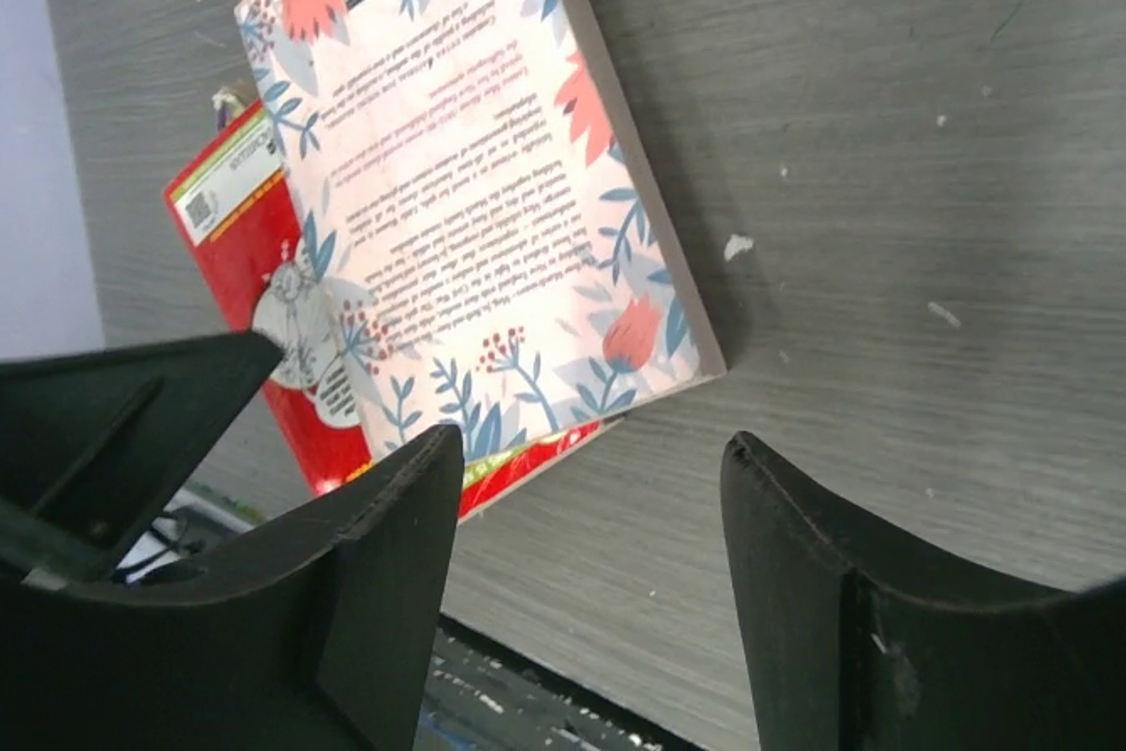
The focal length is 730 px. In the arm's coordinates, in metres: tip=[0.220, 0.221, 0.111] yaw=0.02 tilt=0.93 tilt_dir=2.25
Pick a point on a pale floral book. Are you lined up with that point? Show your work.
Pale floral book: at (499, 261)
Where the gripper would land if lowered straight down: (795, 368)
Offset right in the image ≈ -0.082 m
Offset up in the image ≈ 0.032 m
Image right, in the arm's axes = (cos(yaw), sin(yaw)) = (cos(0.02), sin(0.02)) = (1.000, 0.020)
Image up, in the arm's axes = (-sin(yaw), cos(yaw)) = (-0.020, 1.000)
Move = offset right × image right + offset up × image up = -0.082 × (1.000, 0.020) + 0.032 × (-0.020, 1.000) = (-0.083, 0.030) m
Goal = tip + move = (0.220, 0.221) + (-0.083, 0.030) = (0.137, 0.251) m
Distance to move = √((-0.083)² + 0.030²) = 0.088 m
Lined up (within 0.02 m)? 0.088 ≥ 0.02, so no
